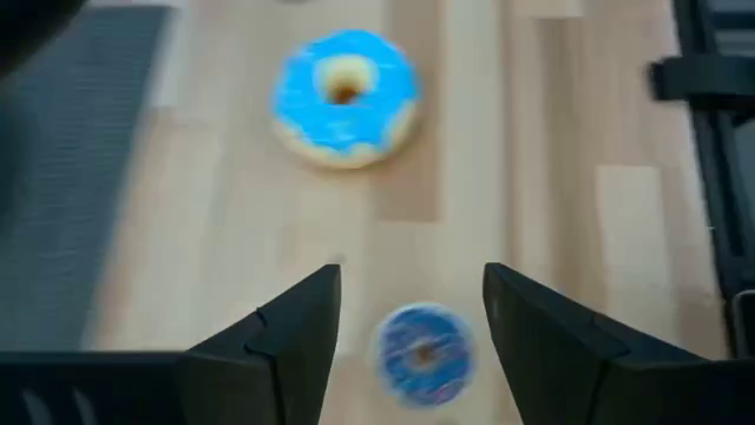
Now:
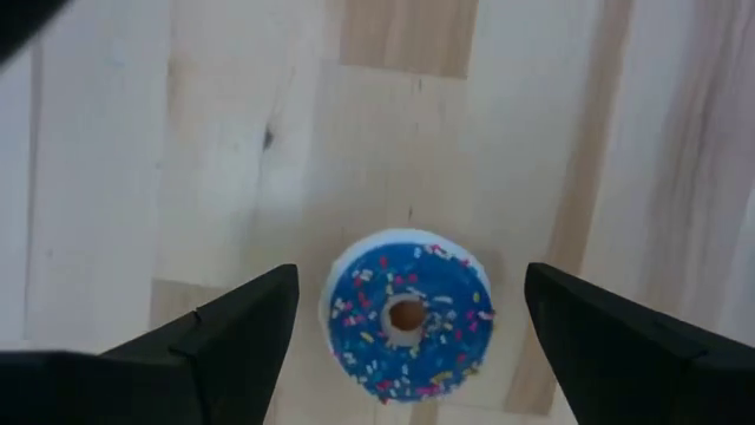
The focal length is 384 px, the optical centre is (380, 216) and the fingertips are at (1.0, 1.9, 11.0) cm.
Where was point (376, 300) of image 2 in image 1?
[407, 344]
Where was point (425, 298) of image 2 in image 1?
[433, 341]
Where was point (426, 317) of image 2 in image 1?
[436, 351]
